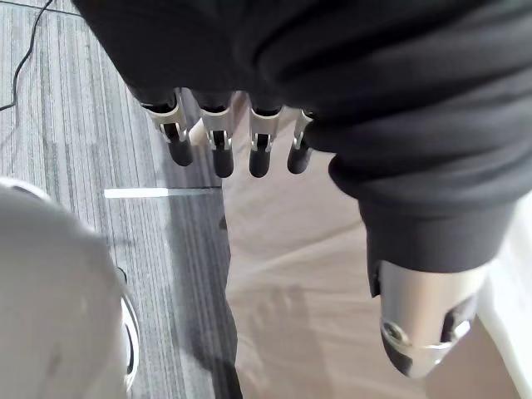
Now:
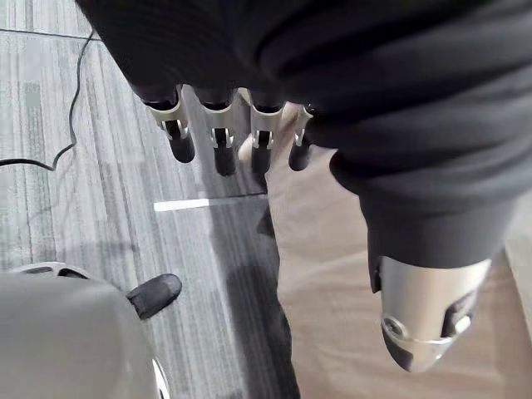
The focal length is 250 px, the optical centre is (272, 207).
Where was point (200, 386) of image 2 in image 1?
[140, 389]
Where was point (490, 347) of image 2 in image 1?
hidden
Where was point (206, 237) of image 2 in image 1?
[161, 229]
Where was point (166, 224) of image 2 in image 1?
[116, 213]
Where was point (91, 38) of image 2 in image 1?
[48, 8]
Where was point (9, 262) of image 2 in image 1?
out of view
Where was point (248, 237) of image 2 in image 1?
[208, 232]
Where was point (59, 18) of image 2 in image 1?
out of view
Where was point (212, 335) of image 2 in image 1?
[158, 334]
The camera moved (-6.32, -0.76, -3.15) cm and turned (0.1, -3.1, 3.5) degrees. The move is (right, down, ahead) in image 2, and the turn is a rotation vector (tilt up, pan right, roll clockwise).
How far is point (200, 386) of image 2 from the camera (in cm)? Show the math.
Same point in image 1: (140, 389)
Lens distortion: small
With the camera's turn undone = (140, 389) rotated by (-0.1, 3.1, -3.5) degrees = (168, 392)
Shift in x = 168 - 200 = -32 px
Pixels from centre = 168 - 272 = -104 px
Depth = (focal length · move right - pixels from centre · move ahead) / shift = (250 · (-6.32) - (-104) · (-3.15)) / (-32) = (-1580 - 327.6) / (-32) = -1907.6 / (-32) = 59.6 cm
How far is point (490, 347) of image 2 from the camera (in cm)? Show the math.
Same point in image 1: hidden, so can't triangulate
Depth ≈ 24.2 cm
